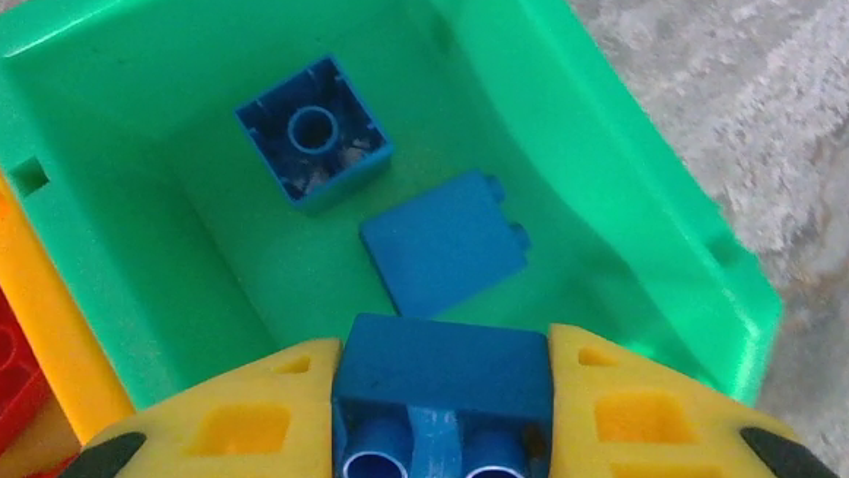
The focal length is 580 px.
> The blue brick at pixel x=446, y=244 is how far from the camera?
6.3 in.
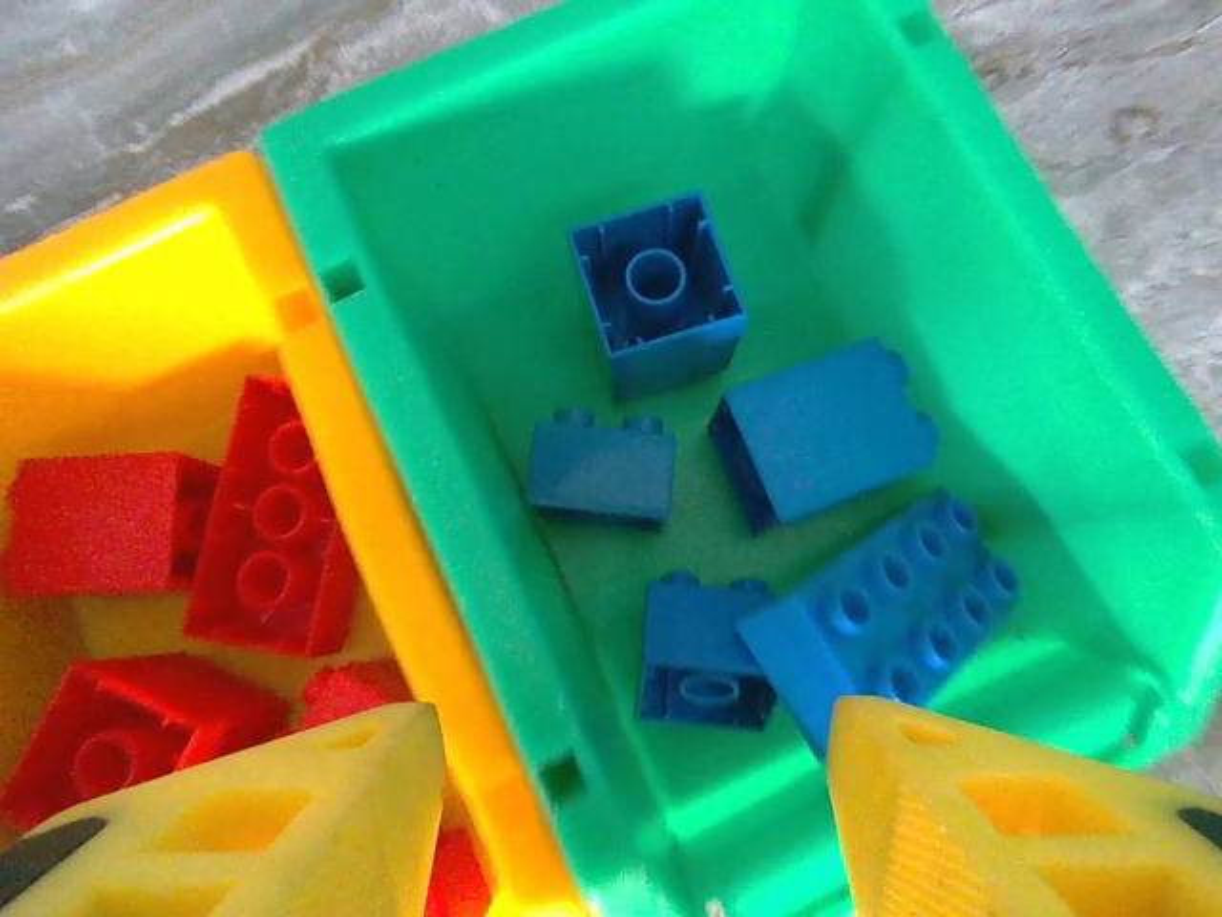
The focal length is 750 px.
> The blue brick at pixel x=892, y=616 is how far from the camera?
5.8 in.
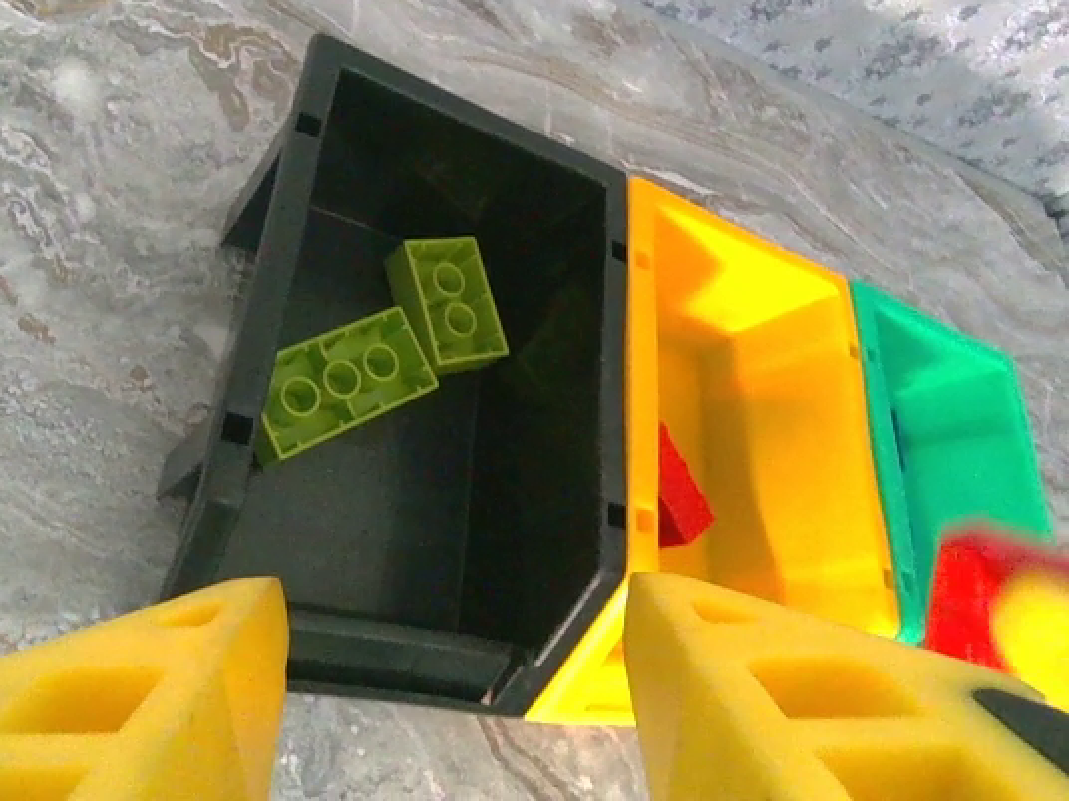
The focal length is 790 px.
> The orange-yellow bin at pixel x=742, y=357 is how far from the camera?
14.0 in.
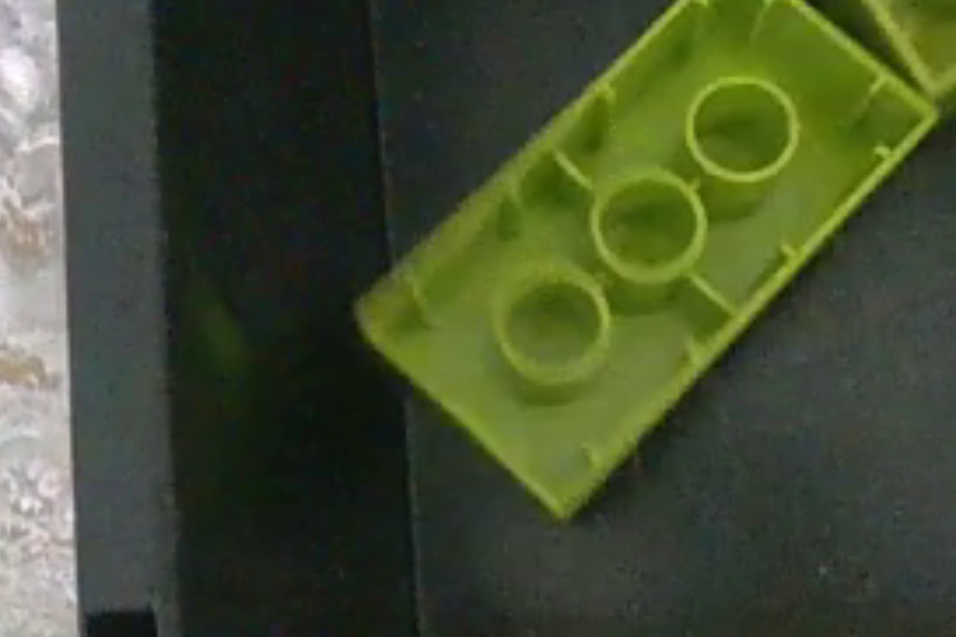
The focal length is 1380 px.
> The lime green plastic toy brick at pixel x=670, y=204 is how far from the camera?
6.4 in.
